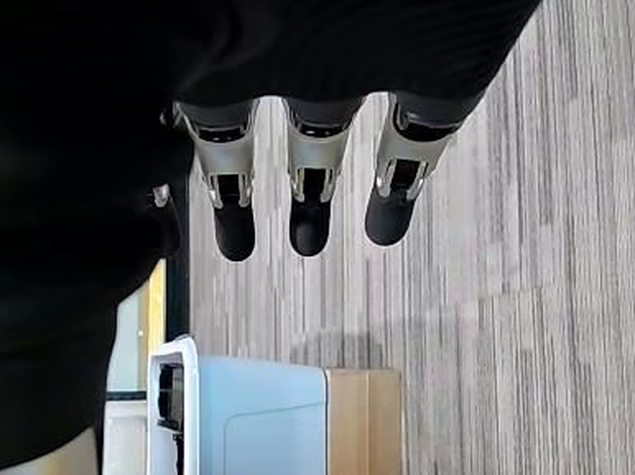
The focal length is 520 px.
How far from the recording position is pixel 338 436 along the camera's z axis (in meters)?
0.850

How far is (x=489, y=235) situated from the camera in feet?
2.613

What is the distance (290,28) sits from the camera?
7.8cm

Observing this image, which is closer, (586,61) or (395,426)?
(586,61)

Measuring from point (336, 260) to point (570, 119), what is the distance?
549mm

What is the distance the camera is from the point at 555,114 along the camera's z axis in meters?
0.731

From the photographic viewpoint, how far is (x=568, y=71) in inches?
28.42

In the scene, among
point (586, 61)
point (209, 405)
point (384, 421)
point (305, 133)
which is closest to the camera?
point (305, 133)

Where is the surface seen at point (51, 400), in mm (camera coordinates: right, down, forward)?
(-33, 20, 61)

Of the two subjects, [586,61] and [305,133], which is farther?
[586,61]

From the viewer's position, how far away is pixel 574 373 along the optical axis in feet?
2.135

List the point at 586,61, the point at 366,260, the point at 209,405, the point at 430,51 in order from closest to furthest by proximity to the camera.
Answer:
the point at 430,51 → the point at 586,61 → the point at 209,405 → the point at 366,260

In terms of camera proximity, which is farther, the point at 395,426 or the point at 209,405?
the point at 395,426

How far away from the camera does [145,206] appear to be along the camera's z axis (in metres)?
0.066

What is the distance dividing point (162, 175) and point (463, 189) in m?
0.828

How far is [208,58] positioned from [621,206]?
0.677 metres

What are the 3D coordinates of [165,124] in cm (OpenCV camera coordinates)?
(-1.8, -1.3, 6.5)

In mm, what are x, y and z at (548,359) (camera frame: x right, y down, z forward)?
(304, 161, 684)

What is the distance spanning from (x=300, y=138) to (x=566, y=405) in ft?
2.114

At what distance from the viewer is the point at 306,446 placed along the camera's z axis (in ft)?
2.701

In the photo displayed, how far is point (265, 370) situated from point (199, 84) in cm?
76.5

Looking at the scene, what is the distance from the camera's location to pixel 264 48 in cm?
8.0

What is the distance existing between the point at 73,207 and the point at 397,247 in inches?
36.80
